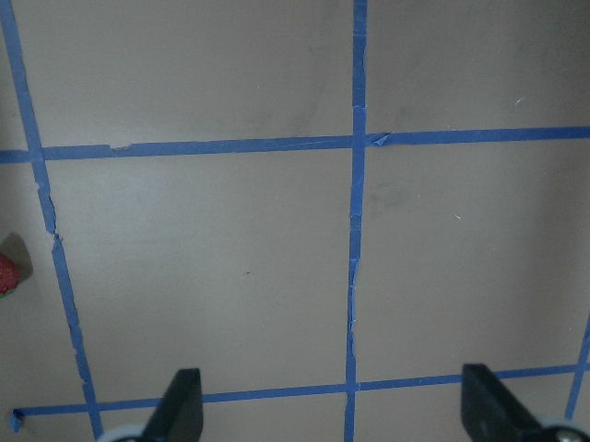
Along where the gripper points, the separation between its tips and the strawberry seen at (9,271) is 16.3 centimetres.
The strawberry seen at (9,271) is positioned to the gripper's left.
